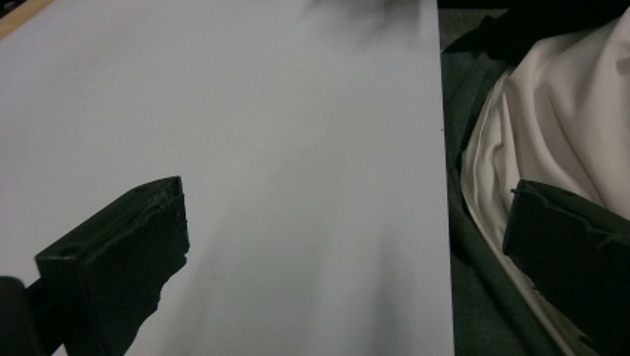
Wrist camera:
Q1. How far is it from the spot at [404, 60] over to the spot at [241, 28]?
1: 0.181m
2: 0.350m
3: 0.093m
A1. 1

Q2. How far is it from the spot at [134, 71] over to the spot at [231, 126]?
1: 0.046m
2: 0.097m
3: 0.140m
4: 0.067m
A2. 3

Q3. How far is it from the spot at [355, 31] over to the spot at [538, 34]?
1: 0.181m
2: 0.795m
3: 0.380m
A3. 1

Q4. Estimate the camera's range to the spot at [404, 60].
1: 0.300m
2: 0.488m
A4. 1

